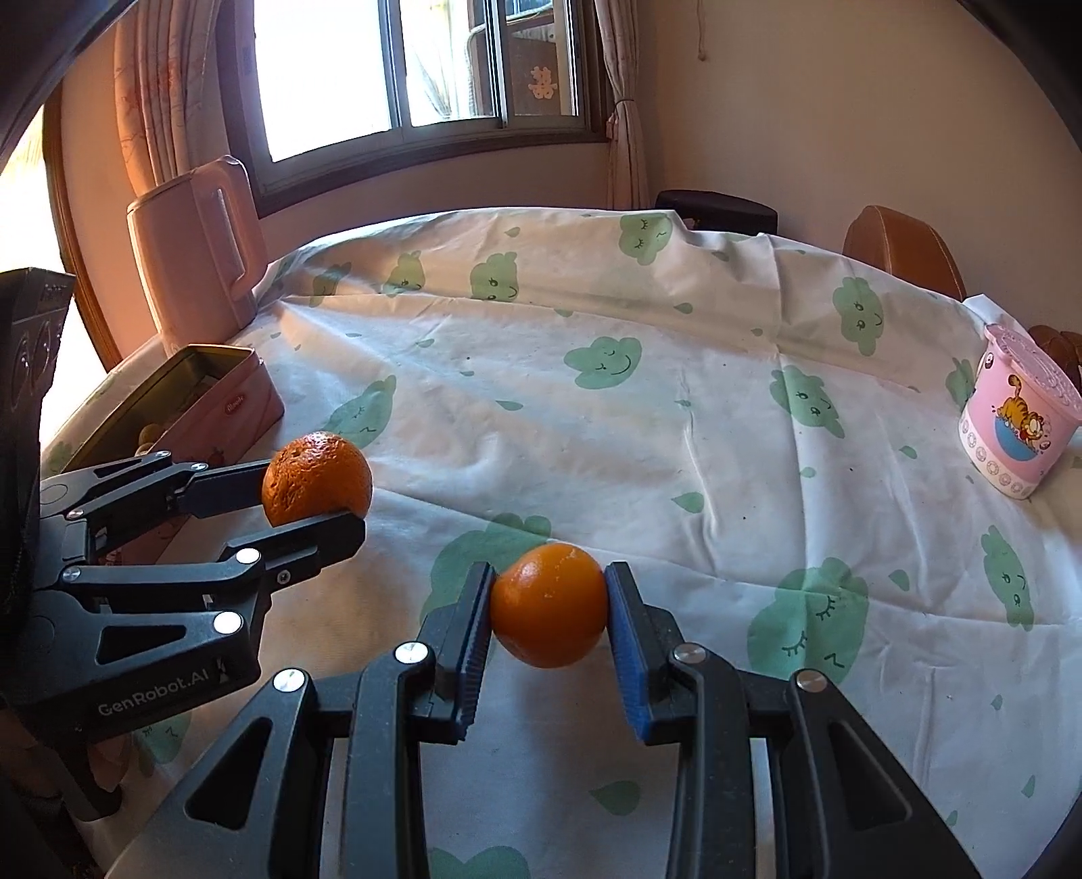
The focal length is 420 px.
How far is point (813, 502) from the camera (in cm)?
15.4
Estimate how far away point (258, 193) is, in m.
0.76
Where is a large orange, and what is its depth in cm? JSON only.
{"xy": [550, 602], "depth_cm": 10.1}
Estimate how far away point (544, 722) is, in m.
0.11
